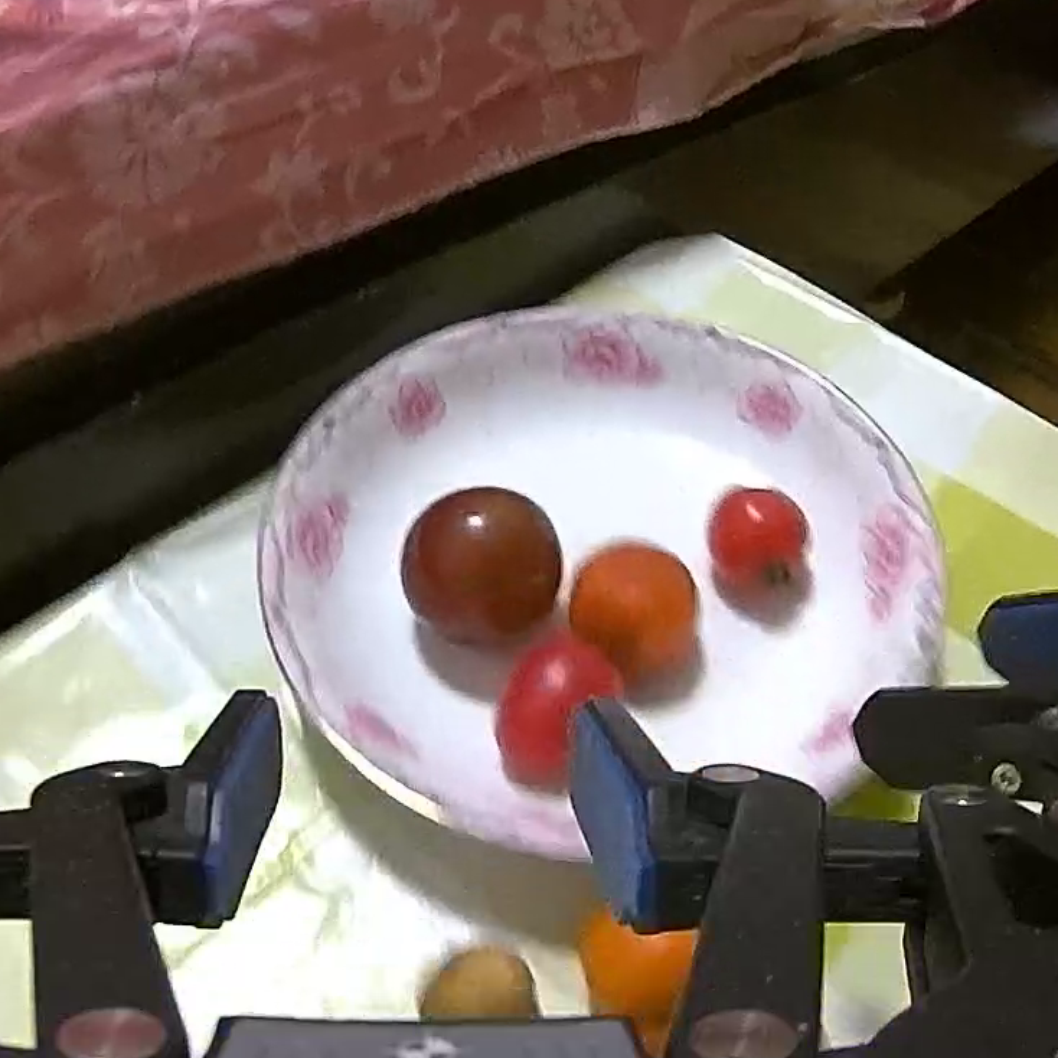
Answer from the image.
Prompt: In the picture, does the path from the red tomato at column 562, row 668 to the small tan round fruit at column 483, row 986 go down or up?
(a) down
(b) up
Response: (a) down

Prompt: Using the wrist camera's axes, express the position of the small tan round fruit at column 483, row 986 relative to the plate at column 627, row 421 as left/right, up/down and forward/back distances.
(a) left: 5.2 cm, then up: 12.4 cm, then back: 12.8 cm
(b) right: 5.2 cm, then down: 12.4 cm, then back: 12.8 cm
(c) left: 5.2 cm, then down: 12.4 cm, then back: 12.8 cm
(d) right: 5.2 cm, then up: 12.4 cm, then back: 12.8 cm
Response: (c) left: 5.2 cm, then down: 12.4 cm, then back: 12.8 cm

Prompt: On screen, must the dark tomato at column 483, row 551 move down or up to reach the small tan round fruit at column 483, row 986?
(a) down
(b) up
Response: (a) down

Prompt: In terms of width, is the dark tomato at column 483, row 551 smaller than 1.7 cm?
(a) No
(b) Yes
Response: (a) No

